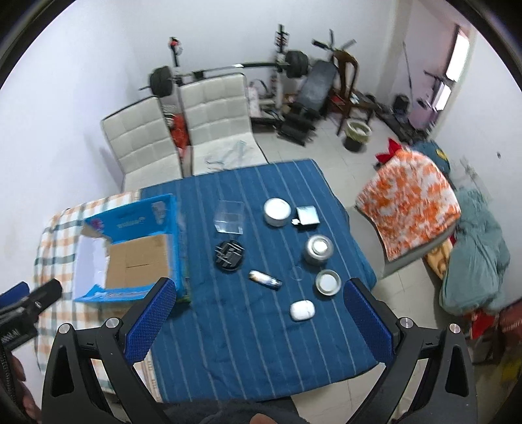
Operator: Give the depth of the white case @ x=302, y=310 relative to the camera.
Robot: roughly 16.6 inches
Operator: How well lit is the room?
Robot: Brightly and fairly evenly lit
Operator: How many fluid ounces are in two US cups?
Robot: Two US cups hold 16 US fluid ounces.
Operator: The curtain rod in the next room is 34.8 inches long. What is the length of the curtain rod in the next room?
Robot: 34.8 inches
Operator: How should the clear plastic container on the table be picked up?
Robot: Grip it gently by its sides so the thin plastic isn't crushed.
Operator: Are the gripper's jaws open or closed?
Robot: Open, with nothing held
